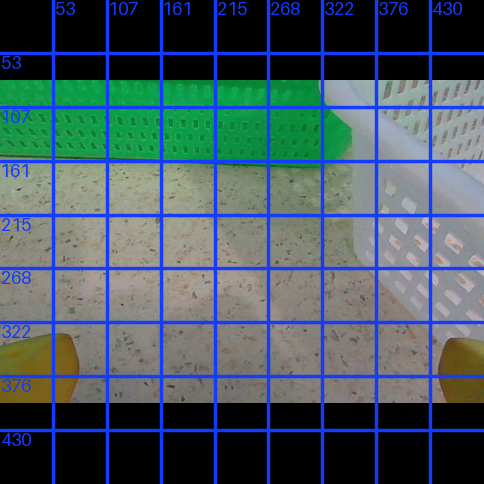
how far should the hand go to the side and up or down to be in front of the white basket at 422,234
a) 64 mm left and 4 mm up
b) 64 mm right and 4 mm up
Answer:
b
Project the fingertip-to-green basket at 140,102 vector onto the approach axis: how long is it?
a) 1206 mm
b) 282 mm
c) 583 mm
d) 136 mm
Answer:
d
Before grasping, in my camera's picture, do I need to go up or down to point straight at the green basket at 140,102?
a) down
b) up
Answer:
b
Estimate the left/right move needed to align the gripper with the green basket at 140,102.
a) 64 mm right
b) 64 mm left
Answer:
b
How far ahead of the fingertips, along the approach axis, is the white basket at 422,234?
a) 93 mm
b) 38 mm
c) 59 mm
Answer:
c
